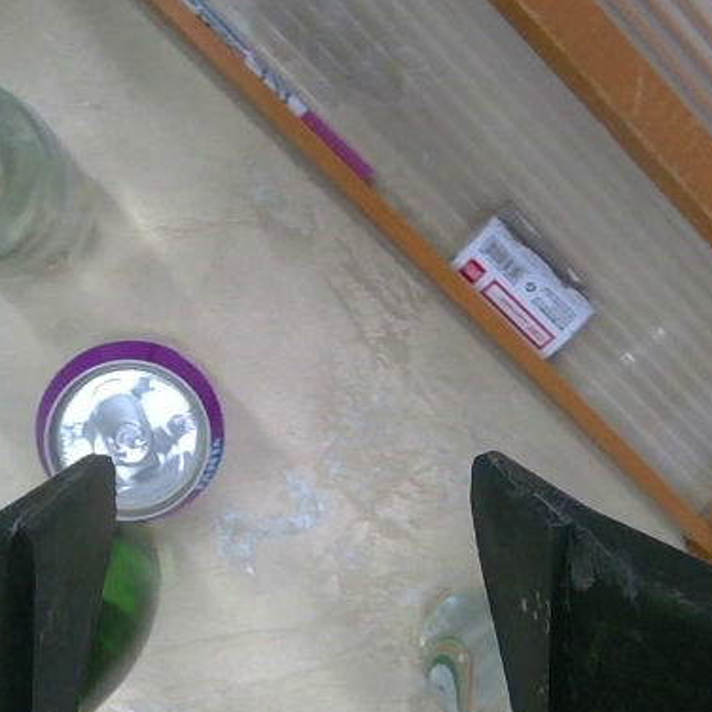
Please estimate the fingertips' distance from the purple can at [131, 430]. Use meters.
0.114m
